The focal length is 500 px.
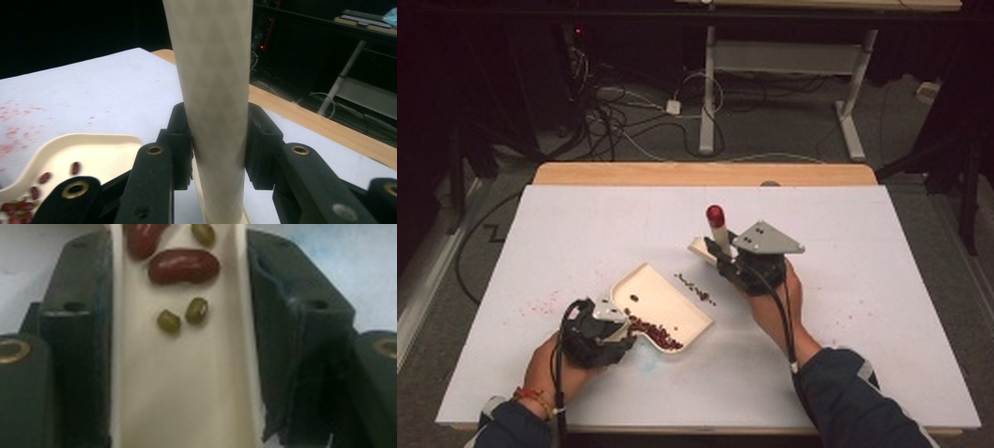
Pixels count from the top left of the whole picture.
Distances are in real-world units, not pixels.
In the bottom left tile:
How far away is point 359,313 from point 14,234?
0.08 metres

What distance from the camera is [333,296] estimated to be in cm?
7.8

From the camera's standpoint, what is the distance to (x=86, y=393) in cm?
7.5

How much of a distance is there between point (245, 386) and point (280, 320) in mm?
22

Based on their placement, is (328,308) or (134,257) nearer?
(328,308)

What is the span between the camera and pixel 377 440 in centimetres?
6.5

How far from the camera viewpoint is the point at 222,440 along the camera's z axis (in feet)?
0.32

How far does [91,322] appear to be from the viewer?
0.235 ft

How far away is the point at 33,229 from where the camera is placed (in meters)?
0.11

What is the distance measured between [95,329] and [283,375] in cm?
3.1

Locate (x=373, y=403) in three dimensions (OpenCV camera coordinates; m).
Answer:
(0.022, 0.008, 0.067)

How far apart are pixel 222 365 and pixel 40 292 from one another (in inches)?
1.69

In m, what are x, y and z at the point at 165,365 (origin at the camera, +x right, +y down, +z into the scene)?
(-0.007, 0.006, 0.107)

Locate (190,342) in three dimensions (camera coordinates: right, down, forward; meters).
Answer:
(-0.002, 0.001, 0.107)

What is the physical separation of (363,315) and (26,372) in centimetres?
7.7

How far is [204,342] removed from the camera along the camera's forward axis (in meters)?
0.11

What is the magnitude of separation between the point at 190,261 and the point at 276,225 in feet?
0.07

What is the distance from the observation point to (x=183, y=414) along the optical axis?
0.10m

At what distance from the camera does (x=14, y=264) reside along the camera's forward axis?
0.354ft

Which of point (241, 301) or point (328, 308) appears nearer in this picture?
point (328, 308)
